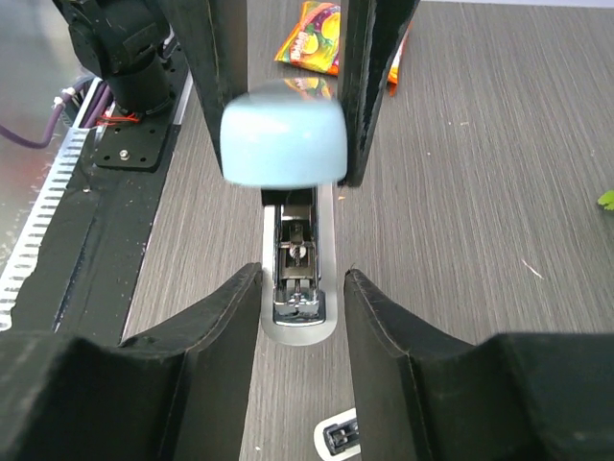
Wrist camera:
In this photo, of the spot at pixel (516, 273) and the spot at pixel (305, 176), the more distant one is the spot at pixel (516, 273).
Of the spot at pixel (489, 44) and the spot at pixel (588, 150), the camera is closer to the spot at pixel (588, 150).
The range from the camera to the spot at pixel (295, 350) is 32.0 cm.
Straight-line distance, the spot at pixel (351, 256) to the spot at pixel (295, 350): 10.1 cm.
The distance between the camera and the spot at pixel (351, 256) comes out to 36.0 cm.
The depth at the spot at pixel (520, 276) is 35.3 cm.
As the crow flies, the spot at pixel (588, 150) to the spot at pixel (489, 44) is 19.6 cm.
